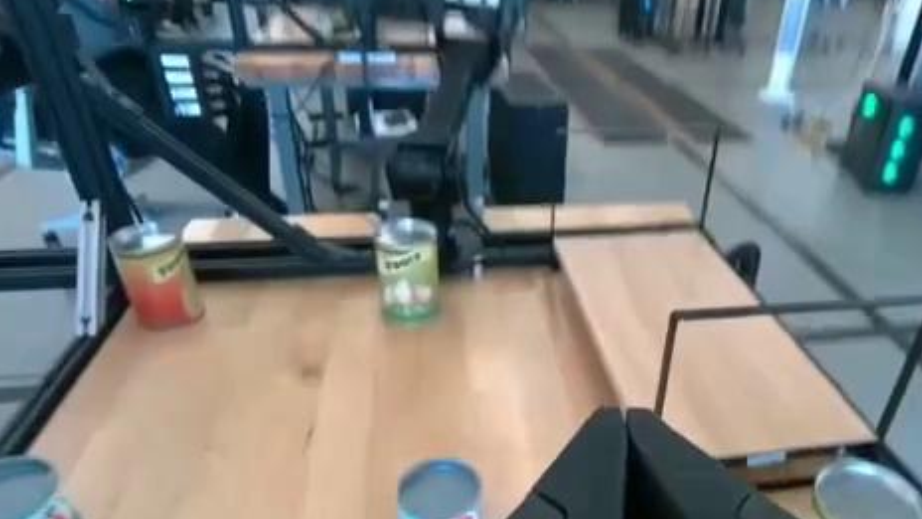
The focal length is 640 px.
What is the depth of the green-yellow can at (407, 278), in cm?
70.0
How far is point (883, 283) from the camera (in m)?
2.723
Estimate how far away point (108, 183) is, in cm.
71.2
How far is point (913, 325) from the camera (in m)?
2.443
